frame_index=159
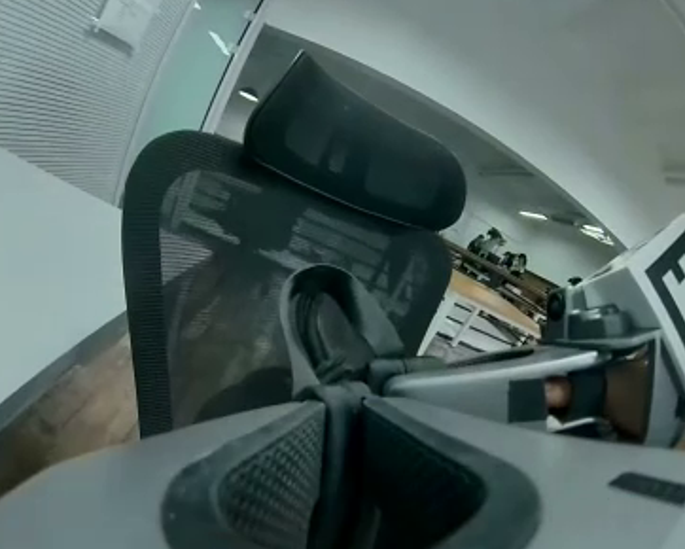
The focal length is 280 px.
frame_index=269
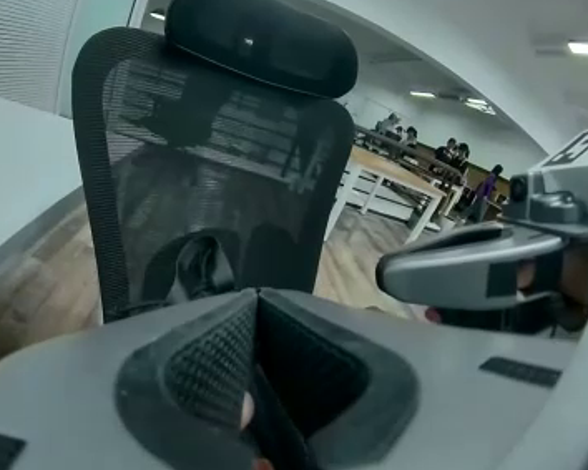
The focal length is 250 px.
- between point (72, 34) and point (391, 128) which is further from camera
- Point (391, 128) is further away.
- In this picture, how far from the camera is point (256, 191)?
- Close to 41.6 centimeters.
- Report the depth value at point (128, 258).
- It's about 29.8 centimeters away.
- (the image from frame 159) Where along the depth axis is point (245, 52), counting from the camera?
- That's 209.3 centimeters.
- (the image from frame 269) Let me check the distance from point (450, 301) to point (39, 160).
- That's roughly 55.3 centimeters.
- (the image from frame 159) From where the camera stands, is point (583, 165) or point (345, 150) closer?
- Point (345, 150).
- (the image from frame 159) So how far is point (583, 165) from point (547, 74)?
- ~104.8 centimeters
